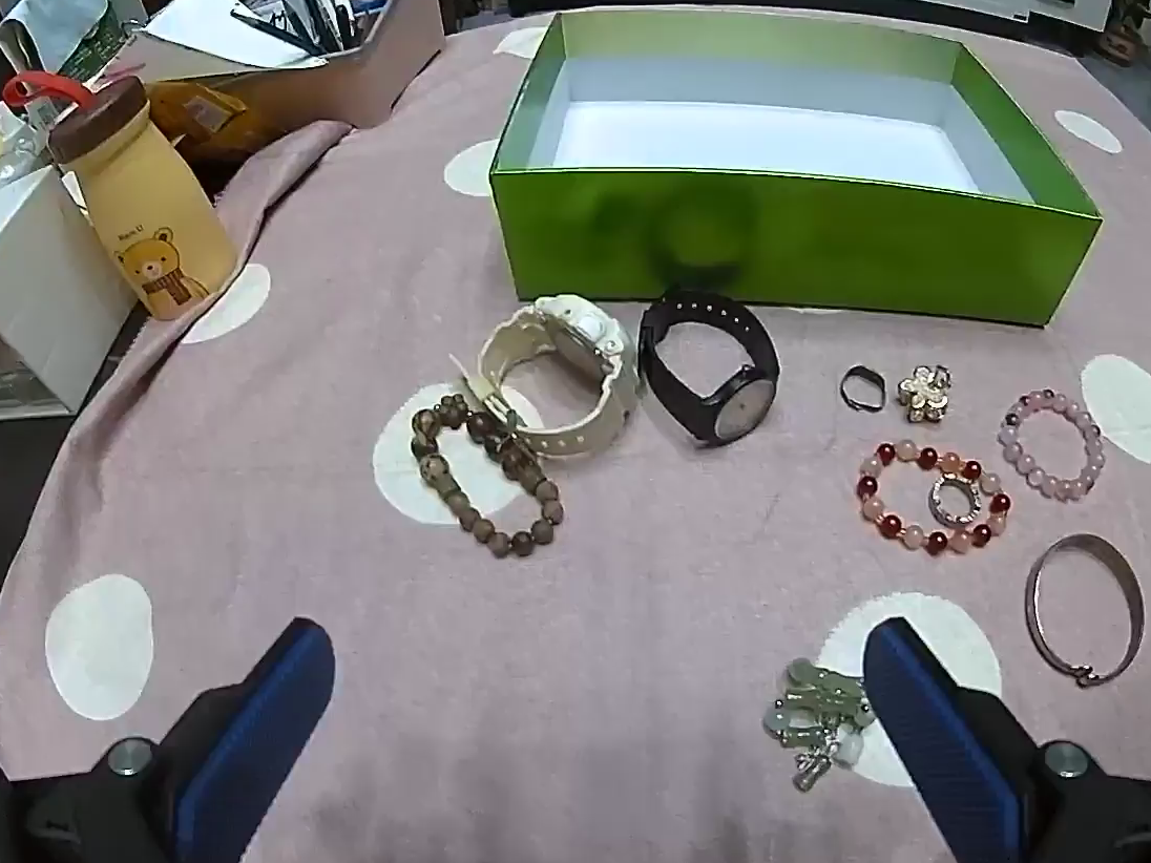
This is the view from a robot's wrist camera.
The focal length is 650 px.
### Of the cream watch or the yellow bottle at (154, 219), which would a right-moving sweep hit last?
1. the yellow bottle
2. the cream watch
2. the cream watch

### If the cream watch tows the yellow bottle at (154, 219) behind it, which way is the pair heading in the image, right or left?
1. right
2. left
1. right

### For the shortest reach from an image edge to the green box at (896, 201), should the arm enter from the left or right edge?
1. left
2. right
2. right

